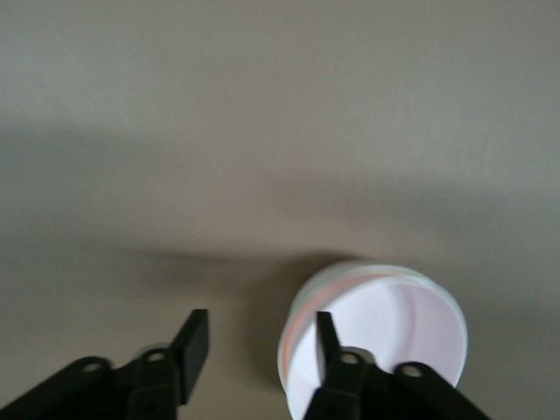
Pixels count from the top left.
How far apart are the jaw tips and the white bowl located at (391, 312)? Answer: The white bowl is located 9.8 centimetres from the end effector's fingertips.
